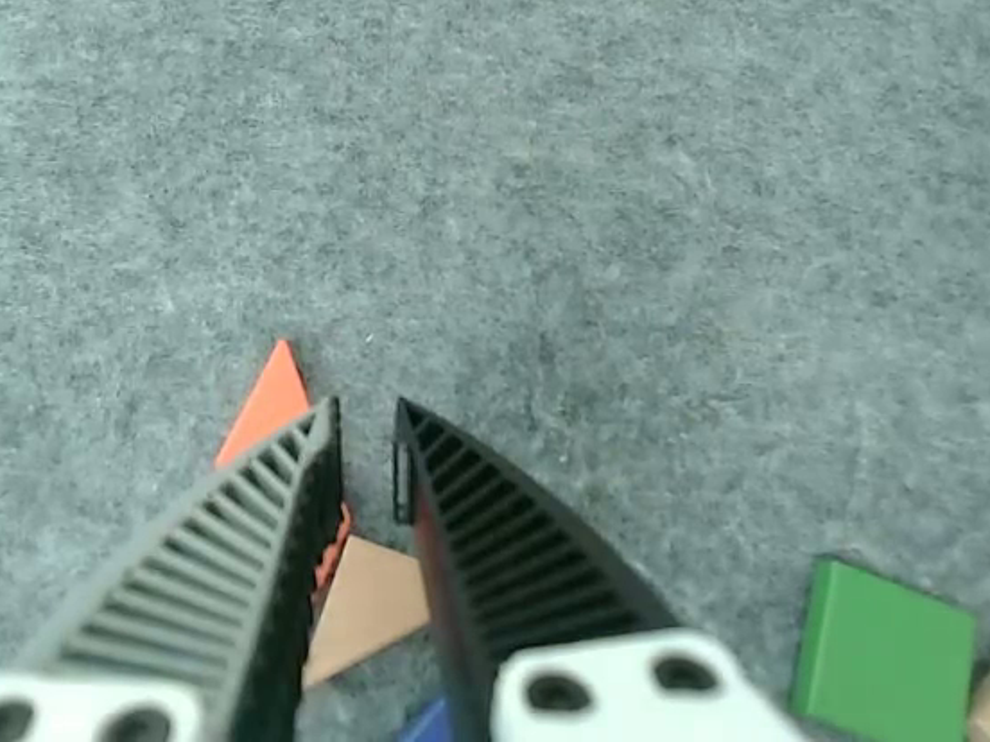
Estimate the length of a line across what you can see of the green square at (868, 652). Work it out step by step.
Physical span ≈ 3.8 cm
Opposite edges: (801, 640), (970, 671)
Span in pixels = √((970 − 801)² + (671 − 640)²) = 172 px
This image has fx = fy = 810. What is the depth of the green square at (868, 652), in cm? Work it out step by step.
Depth = focal length × physical span ÷ span in pixels = 810 × 3.8 ÷ 172 = 17.9 cm
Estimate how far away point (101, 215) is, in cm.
21.5
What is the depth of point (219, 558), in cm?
9.0
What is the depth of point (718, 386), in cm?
21.2
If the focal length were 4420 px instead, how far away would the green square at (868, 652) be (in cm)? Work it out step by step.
Depth = focal length × physical span ÷ span in pixels = 4420 × 3.8 ÷ 172 = 97.7 cm
